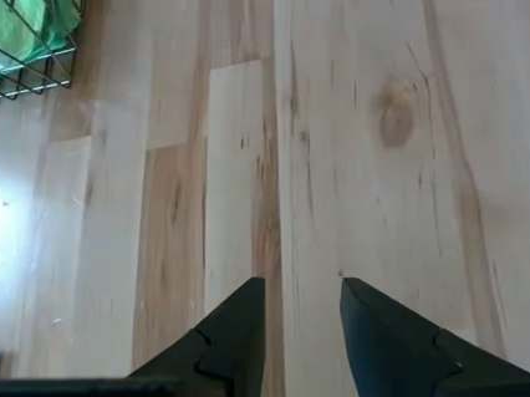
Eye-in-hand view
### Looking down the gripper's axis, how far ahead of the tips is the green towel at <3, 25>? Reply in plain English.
About 0.215 meters.

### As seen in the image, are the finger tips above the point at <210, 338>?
Yes.

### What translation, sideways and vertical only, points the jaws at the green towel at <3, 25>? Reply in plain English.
The move is 0.201 meters left and 0.093 meters up.

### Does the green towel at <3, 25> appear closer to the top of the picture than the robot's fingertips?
Yes.

